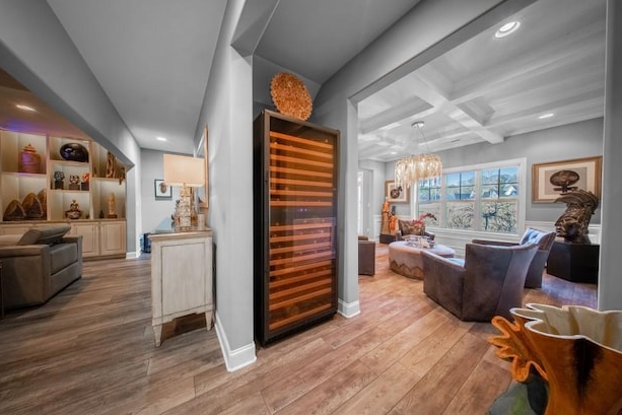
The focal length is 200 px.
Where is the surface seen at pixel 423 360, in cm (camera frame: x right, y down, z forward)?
(87, 119, 159)

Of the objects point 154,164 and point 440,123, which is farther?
point 154,164

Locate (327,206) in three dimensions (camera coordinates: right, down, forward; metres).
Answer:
(0.16, -0.01, 2.11)

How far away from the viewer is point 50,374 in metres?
1.37

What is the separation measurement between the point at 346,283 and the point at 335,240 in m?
0.48

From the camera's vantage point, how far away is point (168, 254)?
1.68 meters

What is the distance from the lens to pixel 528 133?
429cm

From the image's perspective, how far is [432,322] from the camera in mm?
2115

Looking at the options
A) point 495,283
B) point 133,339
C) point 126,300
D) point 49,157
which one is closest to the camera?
point 133,339

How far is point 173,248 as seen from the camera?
1.71 metres

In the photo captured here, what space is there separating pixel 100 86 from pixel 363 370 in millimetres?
4223

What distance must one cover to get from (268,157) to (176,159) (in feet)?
4.03

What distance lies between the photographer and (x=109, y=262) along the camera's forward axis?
13.4ft

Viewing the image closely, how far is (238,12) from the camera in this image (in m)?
1.24

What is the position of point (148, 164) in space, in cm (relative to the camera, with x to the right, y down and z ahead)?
(-420, -109, 510)

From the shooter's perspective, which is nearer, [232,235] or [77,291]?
[232,235]

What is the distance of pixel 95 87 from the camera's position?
2.37 meters

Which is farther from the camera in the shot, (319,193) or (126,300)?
(126,300)

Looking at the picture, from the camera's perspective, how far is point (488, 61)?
2273 mm

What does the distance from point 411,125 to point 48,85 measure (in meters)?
4.62

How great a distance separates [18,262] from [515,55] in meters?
5.84

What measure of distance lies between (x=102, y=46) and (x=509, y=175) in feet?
22.7

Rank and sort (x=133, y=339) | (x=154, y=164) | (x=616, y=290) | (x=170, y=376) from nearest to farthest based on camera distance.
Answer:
(x=616, y=290) → (x=170, y=376) → (x=133, y=339) → (x=154, y=164)
